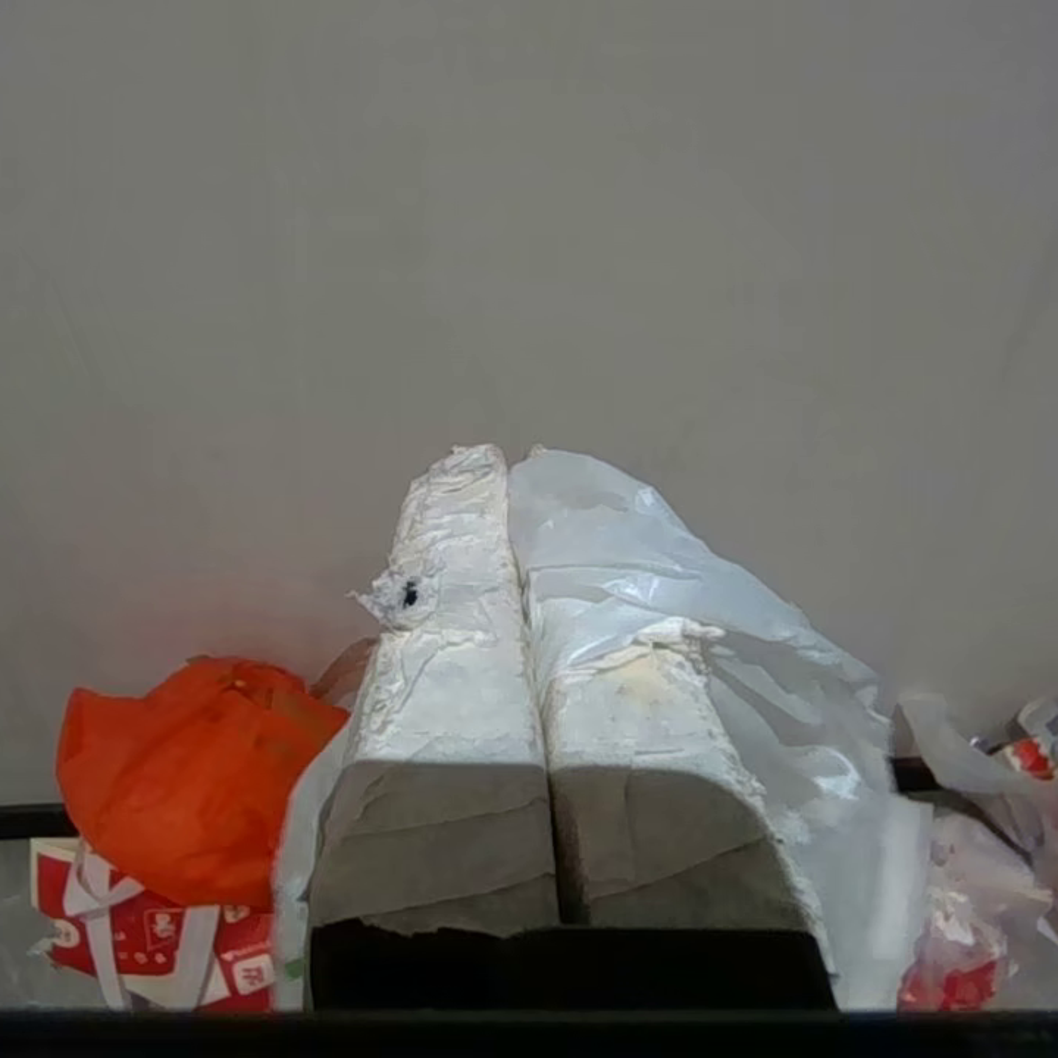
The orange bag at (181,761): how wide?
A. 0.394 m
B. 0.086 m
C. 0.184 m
C.
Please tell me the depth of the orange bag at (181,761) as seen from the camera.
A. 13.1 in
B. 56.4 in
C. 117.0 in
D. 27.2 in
D.
